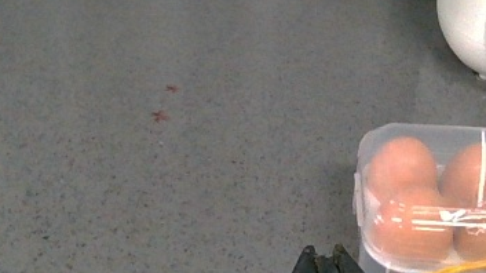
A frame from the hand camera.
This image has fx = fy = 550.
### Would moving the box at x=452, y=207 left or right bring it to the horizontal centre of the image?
Left.

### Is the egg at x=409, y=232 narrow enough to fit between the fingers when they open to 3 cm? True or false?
False.

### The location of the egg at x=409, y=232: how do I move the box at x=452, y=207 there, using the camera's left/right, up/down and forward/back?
Left 2.5 cm / down 1.2 cm / back 0.7 cm.

